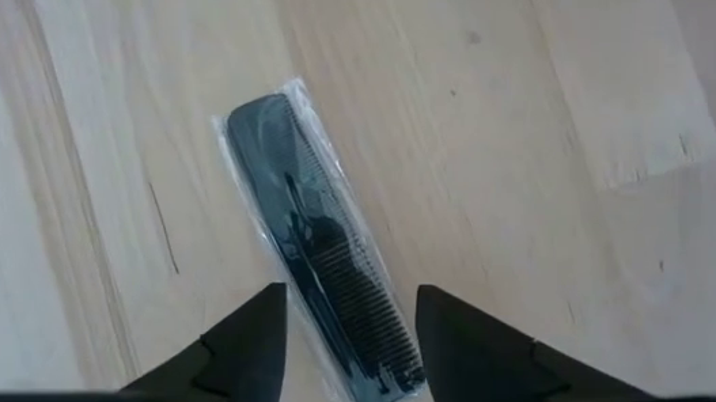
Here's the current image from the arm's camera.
By how much, and which way, is the comb off to the side of the gripper?
=> 0.01 m to the left
how far in front of the tool tip is the comb, along the approach
=> 0.06 m
